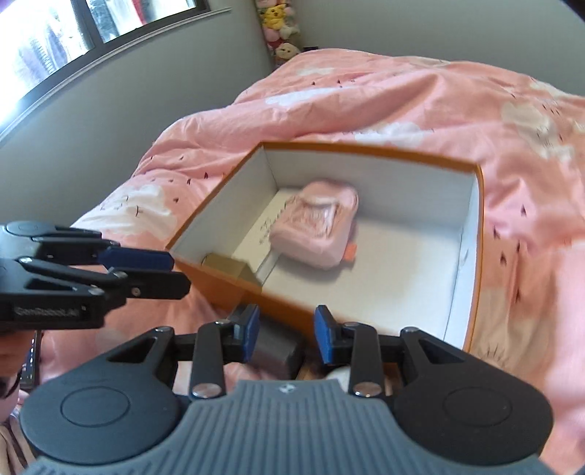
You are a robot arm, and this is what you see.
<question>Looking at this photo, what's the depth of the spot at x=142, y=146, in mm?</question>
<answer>1258 mm</answer>
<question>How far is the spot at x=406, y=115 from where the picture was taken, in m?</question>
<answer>0.431 m</answer>
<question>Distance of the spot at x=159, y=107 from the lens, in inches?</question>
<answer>49.3 in</answer>
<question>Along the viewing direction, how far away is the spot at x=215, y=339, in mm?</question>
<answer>83 mm</answer>
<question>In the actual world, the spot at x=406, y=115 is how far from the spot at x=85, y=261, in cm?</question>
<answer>52.6 cm</answer>
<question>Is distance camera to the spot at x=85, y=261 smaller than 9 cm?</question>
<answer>No</answer>
